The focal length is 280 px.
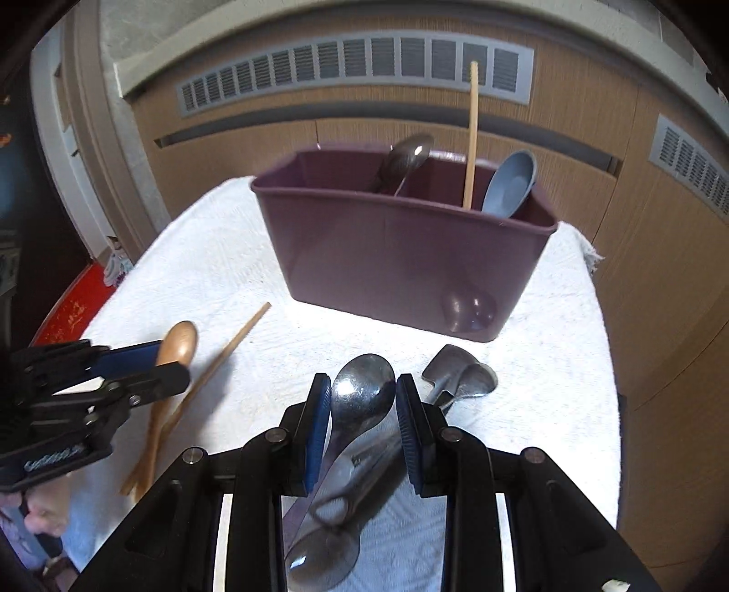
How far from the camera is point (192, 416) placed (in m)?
0.166

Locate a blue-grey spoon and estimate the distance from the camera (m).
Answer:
(510, 182), 0.163 m

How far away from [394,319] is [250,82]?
427 mm

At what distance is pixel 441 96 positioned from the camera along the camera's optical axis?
0.265 meters

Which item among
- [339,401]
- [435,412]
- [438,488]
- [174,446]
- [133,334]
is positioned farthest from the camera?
[133,334]

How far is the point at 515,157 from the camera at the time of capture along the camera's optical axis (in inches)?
5.90

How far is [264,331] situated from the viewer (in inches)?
8.45

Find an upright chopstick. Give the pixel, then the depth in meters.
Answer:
(472, 132), 0.158 meters

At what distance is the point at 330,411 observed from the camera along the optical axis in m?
0.110

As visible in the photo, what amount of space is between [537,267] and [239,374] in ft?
0.967

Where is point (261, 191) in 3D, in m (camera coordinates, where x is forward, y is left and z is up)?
(0.154, 0.062, 0.073)

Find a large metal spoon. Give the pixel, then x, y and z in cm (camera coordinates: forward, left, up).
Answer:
(408, 160), at (16.9, -3.1, 10.1)

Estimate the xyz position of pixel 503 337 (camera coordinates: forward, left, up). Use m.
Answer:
(0.200, -0.110, -0.022)

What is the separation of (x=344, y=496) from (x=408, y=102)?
0.413m

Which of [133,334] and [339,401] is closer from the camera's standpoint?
[339,401]

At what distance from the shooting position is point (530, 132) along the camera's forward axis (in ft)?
0.849

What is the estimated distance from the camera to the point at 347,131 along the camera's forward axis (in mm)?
345

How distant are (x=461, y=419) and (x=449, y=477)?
0.340ft

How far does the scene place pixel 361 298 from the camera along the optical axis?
20.3cm

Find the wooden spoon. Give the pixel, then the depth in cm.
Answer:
[180, 342], 13.9 cm

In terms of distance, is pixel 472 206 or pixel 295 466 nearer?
pixel 295 466
